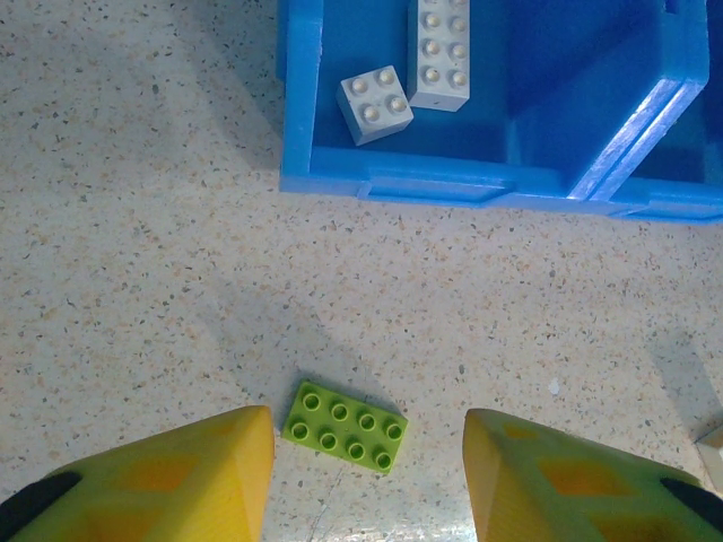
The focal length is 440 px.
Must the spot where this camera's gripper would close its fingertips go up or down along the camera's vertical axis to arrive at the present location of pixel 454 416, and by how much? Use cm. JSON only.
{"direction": "down", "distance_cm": 5.2}

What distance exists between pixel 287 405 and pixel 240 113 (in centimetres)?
16.4

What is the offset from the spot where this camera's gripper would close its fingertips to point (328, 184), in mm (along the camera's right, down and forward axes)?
(-17, -75, 115)

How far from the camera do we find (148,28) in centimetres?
23.7

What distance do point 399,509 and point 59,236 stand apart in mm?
234

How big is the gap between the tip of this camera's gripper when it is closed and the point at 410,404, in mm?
168

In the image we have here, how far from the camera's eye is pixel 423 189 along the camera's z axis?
219mm

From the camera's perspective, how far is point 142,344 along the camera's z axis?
0.742 ft

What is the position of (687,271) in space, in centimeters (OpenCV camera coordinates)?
(22.5, 0.1, 30.0)

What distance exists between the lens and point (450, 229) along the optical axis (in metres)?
0.27

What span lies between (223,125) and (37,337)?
143 millimetres

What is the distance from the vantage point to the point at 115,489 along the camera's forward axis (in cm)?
6.1

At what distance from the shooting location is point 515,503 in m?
0.06

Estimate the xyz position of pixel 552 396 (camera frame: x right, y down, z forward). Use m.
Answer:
(0.119, 0.079, 0.272)

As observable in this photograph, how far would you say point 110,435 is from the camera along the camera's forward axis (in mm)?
220

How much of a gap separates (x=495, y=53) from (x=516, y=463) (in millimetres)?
275

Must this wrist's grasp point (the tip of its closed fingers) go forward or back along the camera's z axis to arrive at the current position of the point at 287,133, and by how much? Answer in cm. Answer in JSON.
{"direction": "forward", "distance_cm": 8.5}

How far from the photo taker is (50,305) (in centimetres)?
21.8

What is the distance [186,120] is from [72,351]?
0.439 ft

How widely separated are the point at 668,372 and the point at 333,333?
22.7 cm

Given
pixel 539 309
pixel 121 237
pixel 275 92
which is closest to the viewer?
pixel 121 237

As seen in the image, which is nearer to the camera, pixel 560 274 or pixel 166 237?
pixel 166 237

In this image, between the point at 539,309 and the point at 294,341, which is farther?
the point at 539,309

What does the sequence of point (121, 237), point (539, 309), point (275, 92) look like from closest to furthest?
point (121, 237) < point (275, 92) < point (539, 309)

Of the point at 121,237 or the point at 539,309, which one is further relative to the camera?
the point at 539,309

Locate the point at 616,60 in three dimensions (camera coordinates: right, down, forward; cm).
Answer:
(11.3, -9.3, 19.3)

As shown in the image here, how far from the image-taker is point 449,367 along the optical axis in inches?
10.22
